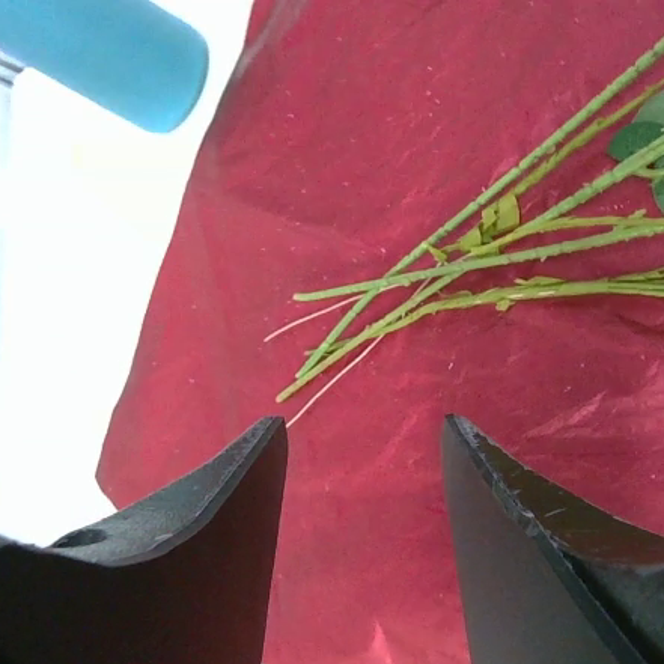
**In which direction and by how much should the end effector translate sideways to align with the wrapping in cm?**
Approximately 0.2 cm to the right.

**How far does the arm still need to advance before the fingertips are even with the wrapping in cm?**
About 28.4 cm along the axis.

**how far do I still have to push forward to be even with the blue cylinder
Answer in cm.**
About 39.1 cm, forward only.

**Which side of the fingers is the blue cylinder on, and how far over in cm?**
18.6 cm to the left.

